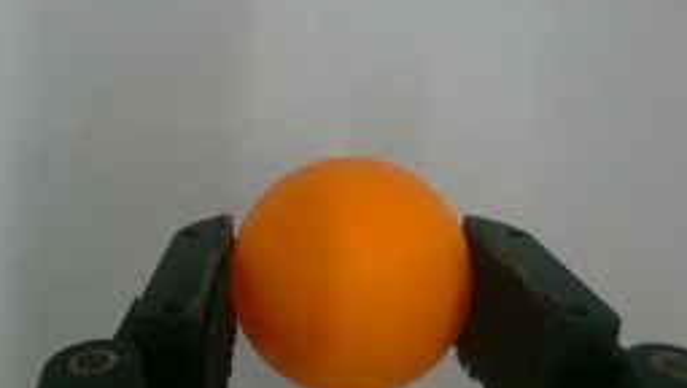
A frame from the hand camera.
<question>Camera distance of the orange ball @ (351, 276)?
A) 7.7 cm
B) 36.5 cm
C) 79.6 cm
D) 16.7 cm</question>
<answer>A</answer>
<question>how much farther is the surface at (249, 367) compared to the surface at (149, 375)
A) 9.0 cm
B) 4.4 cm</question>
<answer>A</answer>
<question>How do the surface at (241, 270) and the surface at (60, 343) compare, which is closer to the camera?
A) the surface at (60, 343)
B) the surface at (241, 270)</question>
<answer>B</answer>
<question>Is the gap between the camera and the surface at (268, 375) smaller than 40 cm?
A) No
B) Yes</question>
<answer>B</answer>
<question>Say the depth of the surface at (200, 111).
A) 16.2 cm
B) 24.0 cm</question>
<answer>A</answer>
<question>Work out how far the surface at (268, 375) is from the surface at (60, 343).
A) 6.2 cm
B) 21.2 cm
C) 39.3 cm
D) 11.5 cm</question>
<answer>A</answer>
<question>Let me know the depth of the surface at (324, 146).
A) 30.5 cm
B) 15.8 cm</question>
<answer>B</answer>
